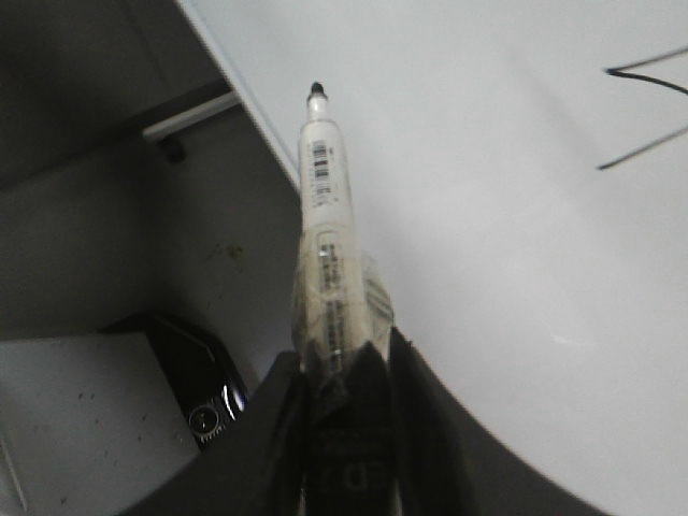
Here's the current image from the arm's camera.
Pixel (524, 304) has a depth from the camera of 35 centimetres.
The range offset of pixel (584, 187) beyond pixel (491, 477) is 23 centimetres.
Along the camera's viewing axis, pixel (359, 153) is 43 centimetres out.
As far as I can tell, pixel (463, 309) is 38 centimetres from the camera.
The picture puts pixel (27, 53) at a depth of 112 centimetres.
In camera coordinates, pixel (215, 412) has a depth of 94 centimetres.
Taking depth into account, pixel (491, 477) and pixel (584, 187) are 27 centimetres apart.
